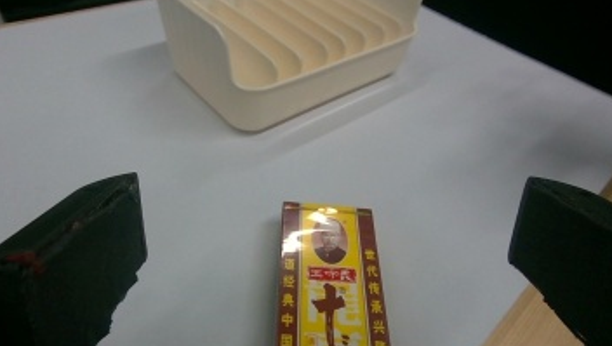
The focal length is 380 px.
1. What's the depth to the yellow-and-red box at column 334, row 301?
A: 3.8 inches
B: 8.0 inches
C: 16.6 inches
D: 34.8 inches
B
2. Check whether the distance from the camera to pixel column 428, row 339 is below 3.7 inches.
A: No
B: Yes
A
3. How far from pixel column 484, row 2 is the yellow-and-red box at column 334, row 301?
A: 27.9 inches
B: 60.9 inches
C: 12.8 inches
A
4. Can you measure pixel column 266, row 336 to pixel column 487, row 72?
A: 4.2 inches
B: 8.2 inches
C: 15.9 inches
C
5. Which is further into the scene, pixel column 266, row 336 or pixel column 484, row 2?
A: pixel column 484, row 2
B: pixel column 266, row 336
A
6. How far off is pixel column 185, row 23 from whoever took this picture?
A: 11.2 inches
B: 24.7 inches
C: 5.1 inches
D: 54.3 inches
A
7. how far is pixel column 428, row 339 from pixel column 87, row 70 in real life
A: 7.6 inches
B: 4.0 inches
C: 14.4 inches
C
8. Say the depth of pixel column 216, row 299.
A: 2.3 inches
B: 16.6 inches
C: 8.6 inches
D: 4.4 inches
C
